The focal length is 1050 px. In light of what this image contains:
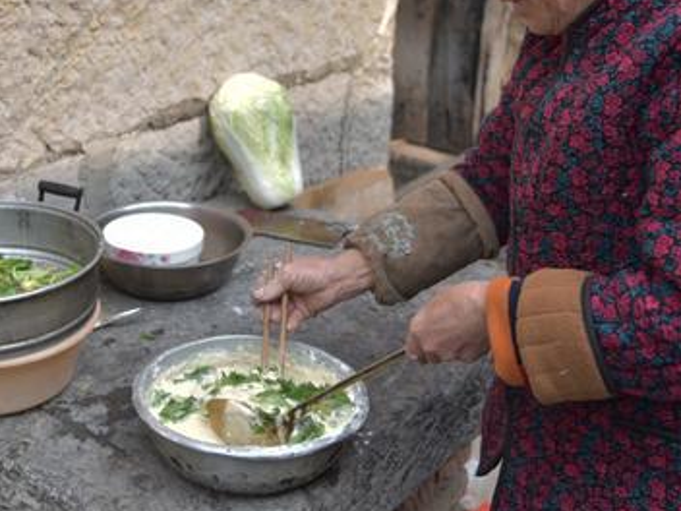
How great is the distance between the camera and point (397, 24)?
5.86 metres

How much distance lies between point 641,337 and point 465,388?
79cm

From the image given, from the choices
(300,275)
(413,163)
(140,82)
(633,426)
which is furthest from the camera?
(413,163)

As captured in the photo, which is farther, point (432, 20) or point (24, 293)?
point (432, 20)

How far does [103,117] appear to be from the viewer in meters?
2.63

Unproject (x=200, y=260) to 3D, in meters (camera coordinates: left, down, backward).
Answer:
(0.34, 0.01, -2.55)

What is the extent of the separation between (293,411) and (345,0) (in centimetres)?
188

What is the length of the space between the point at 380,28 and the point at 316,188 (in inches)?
23.7

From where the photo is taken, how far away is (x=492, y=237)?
7.23 ft

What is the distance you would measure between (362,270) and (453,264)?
19 centimetres

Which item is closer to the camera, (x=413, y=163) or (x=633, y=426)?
(x=633, y=426)

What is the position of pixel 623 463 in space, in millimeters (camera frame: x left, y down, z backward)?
(-469, 345, -1797)

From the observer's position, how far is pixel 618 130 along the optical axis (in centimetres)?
162

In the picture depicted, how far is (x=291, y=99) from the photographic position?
331 cm

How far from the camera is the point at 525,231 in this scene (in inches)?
73.2

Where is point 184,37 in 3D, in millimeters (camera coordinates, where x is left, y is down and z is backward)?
(422, -591, -2810)

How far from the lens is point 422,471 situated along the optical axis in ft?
7.21

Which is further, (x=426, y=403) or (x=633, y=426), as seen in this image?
(x=426, y=403)

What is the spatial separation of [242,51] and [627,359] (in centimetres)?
181

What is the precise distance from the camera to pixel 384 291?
86.5 inches

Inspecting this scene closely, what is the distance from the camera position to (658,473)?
5.80 feet

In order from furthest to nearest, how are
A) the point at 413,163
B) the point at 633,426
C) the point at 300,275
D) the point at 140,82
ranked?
the point at 413,163
the point at 140,82
the point at 300,275
the point at 633,426

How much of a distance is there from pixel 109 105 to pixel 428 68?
350 cm
